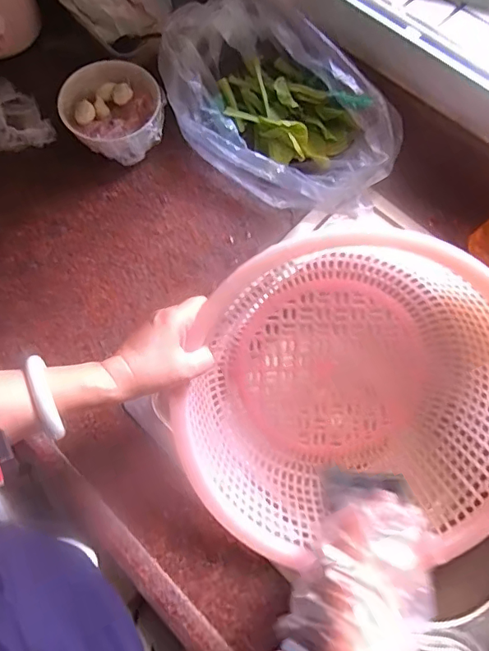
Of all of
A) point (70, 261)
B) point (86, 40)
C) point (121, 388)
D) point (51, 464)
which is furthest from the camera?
point (86, 40)

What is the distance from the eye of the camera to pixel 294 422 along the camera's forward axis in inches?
23.06

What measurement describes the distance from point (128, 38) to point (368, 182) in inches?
14.41

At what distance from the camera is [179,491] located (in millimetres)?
521

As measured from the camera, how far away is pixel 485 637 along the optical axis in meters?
0.538

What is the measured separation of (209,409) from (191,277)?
15.4cm

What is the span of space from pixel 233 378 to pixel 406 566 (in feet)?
0.750

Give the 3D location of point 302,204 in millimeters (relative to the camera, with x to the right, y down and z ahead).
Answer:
(65, -148, 605)

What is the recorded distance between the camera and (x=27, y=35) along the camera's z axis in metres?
0.634

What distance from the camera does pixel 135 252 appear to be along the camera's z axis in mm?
580

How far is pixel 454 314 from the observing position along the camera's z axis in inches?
21.23

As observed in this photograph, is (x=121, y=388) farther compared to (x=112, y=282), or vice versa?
(x=112, y=282)

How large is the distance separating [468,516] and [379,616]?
141 mm

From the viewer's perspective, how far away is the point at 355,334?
1.855 feet

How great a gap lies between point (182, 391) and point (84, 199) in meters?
0.289

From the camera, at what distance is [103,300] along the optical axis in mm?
564

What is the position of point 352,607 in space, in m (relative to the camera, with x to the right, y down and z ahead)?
(0.076, 0.210, 0.422)

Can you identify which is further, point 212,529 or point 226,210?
point 226,210

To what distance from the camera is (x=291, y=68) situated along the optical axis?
62.9 cm

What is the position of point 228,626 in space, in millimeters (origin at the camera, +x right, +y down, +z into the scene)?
(-19, 271, 494)

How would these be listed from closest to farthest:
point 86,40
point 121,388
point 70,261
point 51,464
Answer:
point 121,388 < point 51,464 < point 70,261 < point 86,40

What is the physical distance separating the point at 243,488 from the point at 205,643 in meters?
0.135
